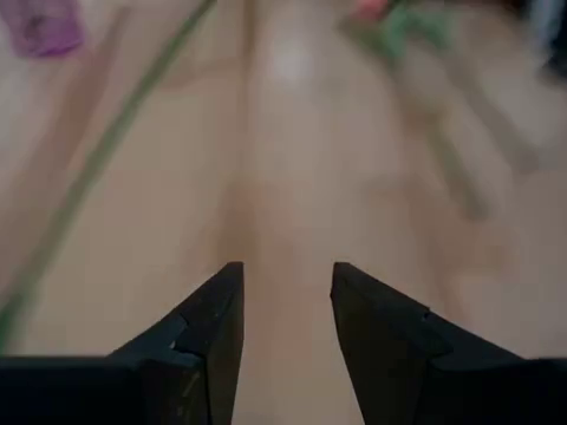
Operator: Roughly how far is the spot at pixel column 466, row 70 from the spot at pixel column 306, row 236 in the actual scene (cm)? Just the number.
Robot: 28.5
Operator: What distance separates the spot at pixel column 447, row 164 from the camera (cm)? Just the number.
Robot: 30.4
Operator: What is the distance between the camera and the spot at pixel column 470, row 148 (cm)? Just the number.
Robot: 32.0
